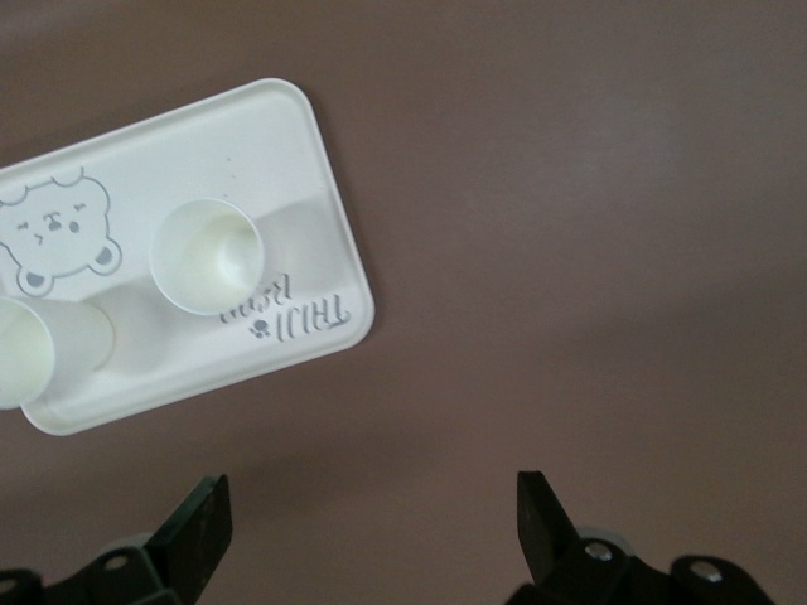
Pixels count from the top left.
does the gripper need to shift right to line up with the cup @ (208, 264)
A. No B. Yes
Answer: A.
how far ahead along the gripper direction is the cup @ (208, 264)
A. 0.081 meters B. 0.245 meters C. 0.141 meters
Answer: B.
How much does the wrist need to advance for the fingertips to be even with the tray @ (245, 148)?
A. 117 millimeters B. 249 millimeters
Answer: B.
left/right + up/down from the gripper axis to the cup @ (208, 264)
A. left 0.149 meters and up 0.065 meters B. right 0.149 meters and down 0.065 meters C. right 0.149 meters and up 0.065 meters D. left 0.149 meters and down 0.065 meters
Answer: A.
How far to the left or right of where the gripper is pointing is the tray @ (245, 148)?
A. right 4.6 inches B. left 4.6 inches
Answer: B.
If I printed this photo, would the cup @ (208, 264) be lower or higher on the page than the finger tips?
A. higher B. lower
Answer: A.
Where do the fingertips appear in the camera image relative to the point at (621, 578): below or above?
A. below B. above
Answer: B.
